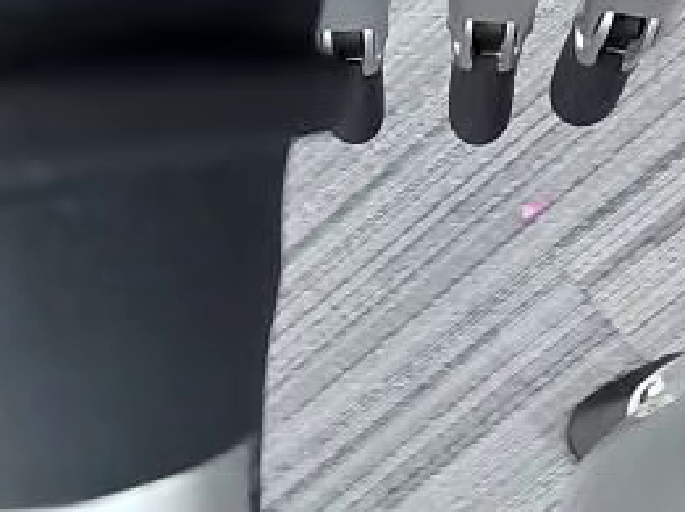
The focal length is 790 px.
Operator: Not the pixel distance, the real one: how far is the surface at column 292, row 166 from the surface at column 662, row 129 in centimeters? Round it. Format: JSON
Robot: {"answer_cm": 30}
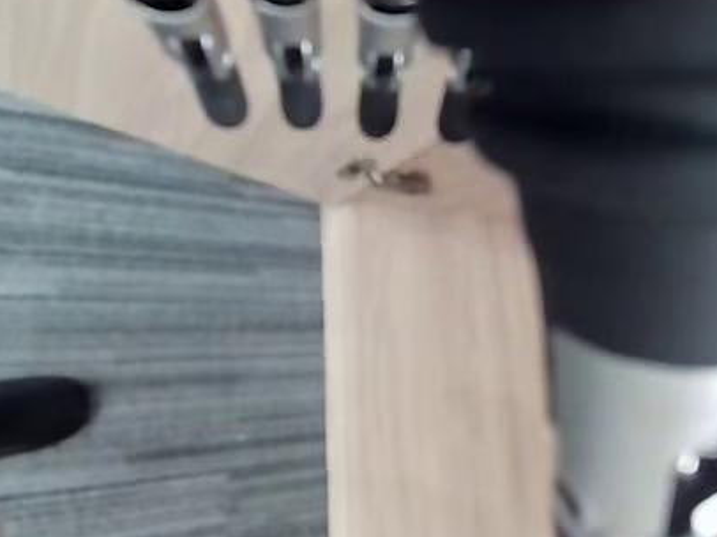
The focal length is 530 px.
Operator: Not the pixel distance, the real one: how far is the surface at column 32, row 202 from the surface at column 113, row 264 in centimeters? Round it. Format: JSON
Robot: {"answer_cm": 10}
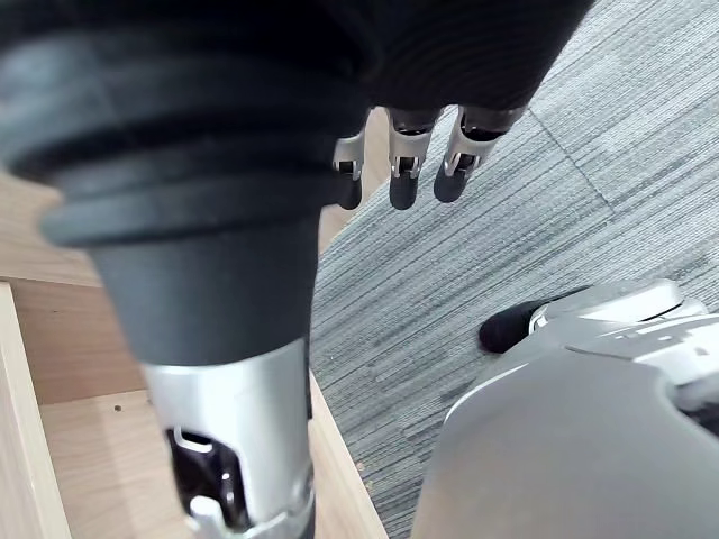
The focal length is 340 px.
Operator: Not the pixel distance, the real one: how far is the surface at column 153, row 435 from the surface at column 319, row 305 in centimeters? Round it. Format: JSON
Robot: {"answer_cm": 42}
